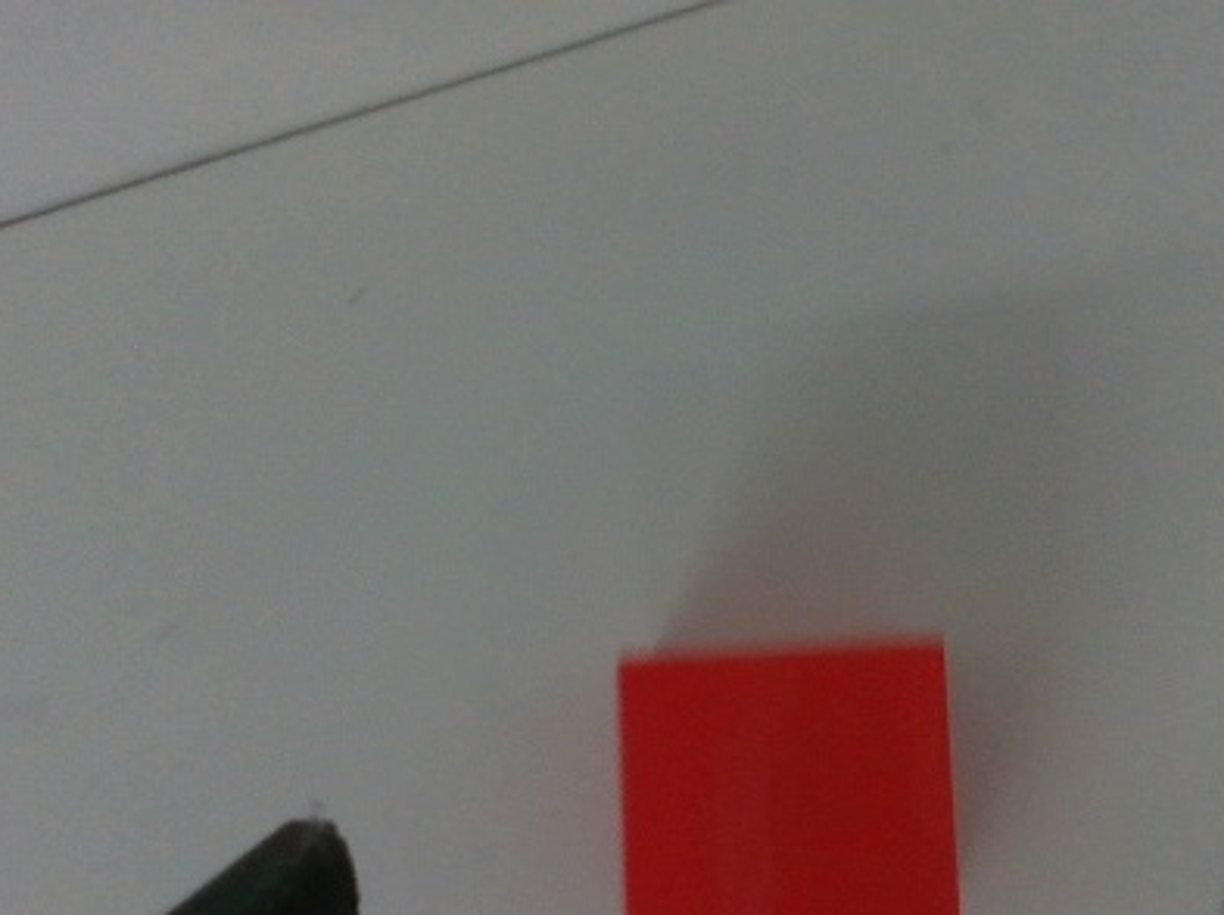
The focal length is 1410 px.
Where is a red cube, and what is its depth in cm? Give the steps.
Location: (786, 742)
Edge pixels: (623, 830), (950, 819)
Span in pixels = √((950 - 623)² + (830 - 819)²) = 327 px
Actual span ≈ 4.9 cm
Depth = focal length × actual span / span in pixels = 1410 × 4.9 / 327 = 21.1 cm
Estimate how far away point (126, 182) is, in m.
0.282
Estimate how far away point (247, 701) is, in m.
0.272
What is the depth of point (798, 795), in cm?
21.3
